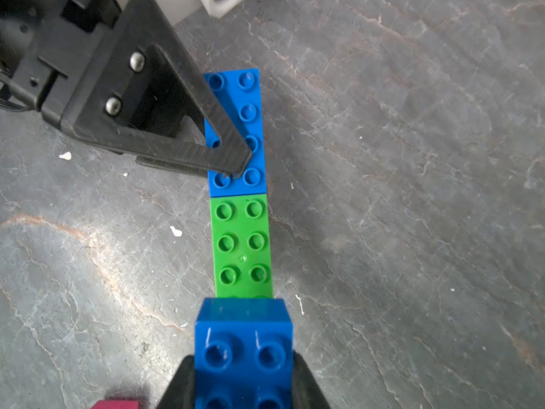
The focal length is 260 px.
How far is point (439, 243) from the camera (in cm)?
21.1
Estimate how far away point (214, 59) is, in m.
0.233
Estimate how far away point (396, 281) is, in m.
0.209
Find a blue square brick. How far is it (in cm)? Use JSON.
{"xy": [242, 327], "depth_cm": 8.2}
